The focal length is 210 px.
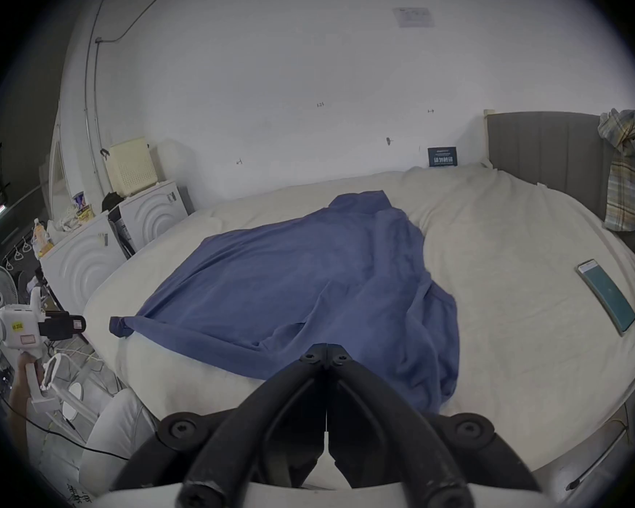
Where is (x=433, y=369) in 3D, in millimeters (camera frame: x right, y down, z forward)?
(100, 101, 142)

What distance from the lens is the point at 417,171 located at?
90.2 centimetres

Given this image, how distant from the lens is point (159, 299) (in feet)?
1.29

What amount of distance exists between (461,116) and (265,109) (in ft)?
3.84

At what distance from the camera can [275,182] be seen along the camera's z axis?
1307 mm

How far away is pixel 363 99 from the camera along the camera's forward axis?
0.92 meters

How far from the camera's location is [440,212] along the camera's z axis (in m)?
0.43

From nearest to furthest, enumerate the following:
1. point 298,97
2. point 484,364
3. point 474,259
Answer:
point 484,364 < point 474,259 < point 298,97

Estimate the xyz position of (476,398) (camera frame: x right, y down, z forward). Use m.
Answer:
(0.143, 0.132, 0.118)

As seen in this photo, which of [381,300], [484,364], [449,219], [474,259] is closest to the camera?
[484,364]

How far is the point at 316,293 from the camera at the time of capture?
0.31m

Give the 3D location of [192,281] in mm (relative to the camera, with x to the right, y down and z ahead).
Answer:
(-295, 64, 429)

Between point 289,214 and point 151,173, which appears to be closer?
point 289,214

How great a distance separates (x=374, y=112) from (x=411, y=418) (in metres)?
1.25

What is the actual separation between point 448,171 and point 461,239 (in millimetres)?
676

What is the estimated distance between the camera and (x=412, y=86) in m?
0.80

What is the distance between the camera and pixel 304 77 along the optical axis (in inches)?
35.99

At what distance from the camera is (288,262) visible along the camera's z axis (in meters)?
0.40

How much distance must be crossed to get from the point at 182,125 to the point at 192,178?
0.47m

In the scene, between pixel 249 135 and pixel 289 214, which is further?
pixel 249 135

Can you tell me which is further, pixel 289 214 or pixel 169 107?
pixel 169 107

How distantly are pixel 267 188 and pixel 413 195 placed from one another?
40.81 inches

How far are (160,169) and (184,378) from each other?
2.06m
